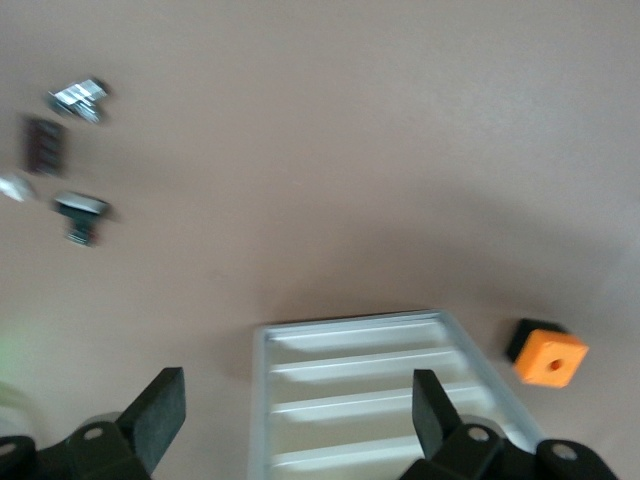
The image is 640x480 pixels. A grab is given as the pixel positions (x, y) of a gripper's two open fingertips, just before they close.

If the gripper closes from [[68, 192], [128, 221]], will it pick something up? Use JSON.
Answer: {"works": false, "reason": "slips"}

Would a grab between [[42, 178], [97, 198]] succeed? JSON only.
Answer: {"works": false, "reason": "finger_hits_object"}

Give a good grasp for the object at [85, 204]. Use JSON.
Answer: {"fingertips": [[50, 201], [108, 224]]}

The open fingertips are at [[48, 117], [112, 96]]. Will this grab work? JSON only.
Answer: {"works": false, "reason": "slips"}

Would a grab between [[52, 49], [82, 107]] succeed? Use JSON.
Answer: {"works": false, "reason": "finger_hits_object"}

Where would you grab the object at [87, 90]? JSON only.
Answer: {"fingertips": [[67, 76], [100, 130]]}

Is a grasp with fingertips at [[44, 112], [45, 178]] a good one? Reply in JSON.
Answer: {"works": true}

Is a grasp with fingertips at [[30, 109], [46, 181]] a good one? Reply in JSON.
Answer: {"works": true}

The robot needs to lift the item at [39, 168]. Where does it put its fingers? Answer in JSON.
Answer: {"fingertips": [[41, 176], [43, 113]]}

